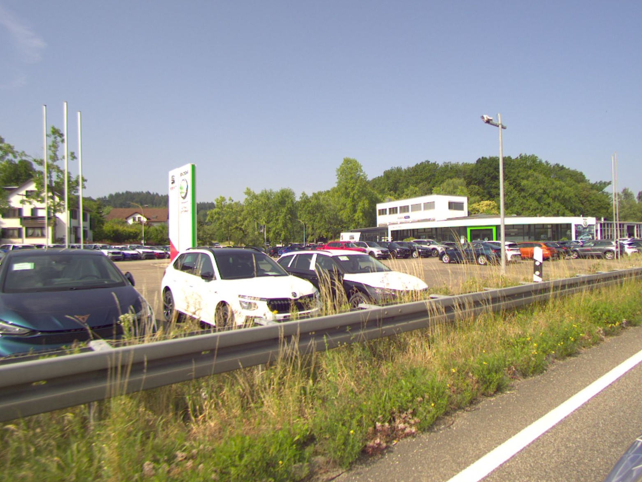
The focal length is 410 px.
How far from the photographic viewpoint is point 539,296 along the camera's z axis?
6.23 meters

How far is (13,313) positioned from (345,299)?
18.9 feet

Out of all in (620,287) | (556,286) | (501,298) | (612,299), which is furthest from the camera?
(620,287)

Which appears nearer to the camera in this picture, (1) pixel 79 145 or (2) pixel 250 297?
(2) pixel 250 297

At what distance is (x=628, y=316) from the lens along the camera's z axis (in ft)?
22.8

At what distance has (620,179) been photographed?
3078 centimetres

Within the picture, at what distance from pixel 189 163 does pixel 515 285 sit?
21.9m

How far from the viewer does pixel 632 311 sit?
23.6ft

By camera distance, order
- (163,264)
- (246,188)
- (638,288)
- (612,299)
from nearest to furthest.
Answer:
(163,264), (612,299), (638,288), (246,188)

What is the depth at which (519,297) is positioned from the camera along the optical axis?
6.07m

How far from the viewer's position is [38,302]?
4.54 m

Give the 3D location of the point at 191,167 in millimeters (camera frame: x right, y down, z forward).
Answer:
(-7730, -4220, 24319)

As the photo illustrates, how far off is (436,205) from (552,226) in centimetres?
2104

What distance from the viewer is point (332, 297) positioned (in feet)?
29.3

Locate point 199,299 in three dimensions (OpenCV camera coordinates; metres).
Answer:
(-2.24, 1.04, 7.54)

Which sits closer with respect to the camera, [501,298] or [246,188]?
[501,298]

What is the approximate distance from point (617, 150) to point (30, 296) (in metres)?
37.3

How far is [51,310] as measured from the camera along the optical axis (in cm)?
445

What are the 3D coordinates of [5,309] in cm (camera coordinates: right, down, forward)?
(-332, 69, 431)

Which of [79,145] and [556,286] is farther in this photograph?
[79,145]

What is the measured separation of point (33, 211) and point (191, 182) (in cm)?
4848

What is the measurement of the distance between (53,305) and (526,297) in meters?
6.30

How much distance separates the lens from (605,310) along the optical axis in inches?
264
